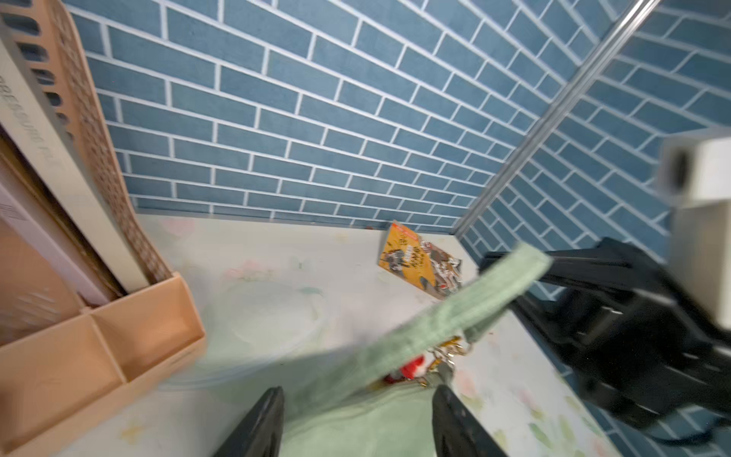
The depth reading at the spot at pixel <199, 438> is 29 cm.
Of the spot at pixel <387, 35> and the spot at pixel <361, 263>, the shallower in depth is the spot at pixel <387, 35>.
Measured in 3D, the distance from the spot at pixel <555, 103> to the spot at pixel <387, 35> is 52 cm.
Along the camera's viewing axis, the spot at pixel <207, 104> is 38 cm out.
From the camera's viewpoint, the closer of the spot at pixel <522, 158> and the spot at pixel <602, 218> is the spot at pixel <602, 218>.
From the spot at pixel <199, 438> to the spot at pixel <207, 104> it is 41 cm.
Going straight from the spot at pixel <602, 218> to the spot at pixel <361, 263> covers 57 cm.
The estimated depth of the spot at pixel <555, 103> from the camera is 65 cm.
